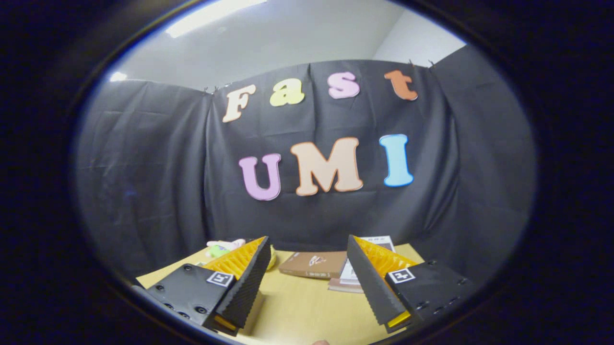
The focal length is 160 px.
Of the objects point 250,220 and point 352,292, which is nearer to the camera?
point 352,292

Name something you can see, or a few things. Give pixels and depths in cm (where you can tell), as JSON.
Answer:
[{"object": "small soft toy", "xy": [221, 249], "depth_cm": 62.4}, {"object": "tan table", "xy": [307, 316]}, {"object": "pale booklet", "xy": [350, 275], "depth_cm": 43.9}, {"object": "brown book", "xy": [312, 265], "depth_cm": 55.7}]

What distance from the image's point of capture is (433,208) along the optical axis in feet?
2.230

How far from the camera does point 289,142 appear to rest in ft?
2.994

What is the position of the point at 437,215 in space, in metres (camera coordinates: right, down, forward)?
(0.737, 0.245, 0.670)

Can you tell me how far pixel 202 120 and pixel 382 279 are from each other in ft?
4.879

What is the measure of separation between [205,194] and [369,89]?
1.458 metres

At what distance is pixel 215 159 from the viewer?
104.2 centimetres

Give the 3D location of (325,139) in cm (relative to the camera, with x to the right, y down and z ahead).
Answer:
(8.8, -25.2, 85.8)

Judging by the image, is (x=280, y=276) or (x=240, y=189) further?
(x=240, y=189)

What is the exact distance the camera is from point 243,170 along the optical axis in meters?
1.007

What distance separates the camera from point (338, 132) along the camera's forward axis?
2.744 ft

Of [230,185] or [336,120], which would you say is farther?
[230,185]

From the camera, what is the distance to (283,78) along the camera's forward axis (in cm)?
89.9

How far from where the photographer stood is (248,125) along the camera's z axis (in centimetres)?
98.8

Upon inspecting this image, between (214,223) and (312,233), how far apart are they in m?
0.809

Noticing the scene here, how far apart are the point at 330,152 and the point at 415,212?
0.623m

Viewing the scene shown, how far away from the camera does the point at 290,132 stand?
2.978ft
